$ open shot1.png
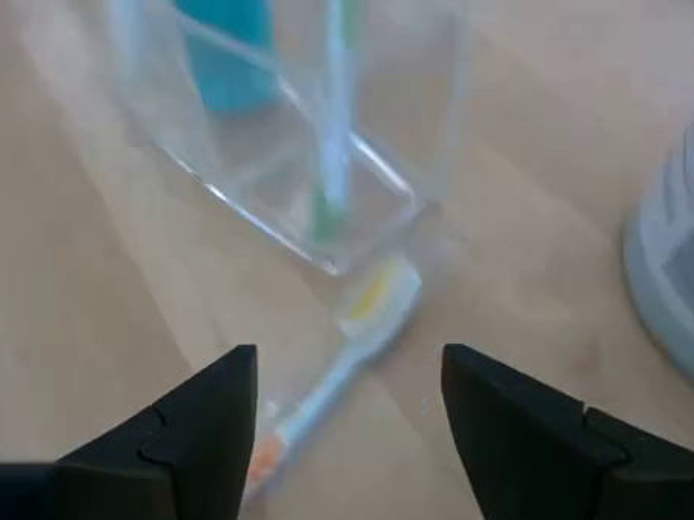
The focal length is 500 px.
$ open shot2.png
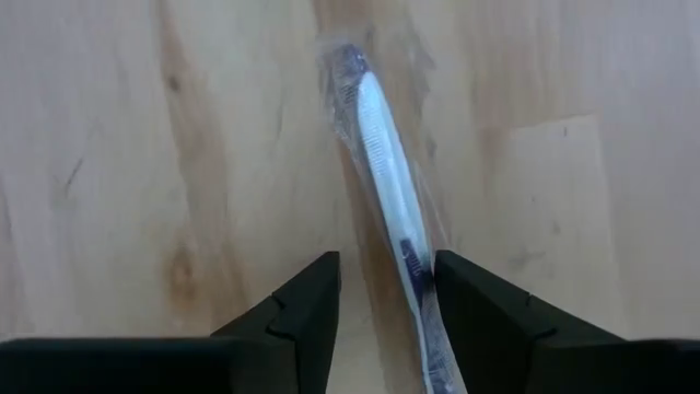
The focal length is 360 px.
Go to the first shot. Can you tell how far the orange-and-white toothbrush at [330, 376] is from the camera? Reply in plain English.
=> It's roughly 14.8 cm from the lens.
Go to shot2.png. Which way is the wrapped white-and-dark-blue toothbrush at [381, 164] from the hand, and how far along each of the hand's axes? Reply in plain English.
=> 0.1 cm to the left, 2.9 cm up and 0.6 cm forward from the fingertips.
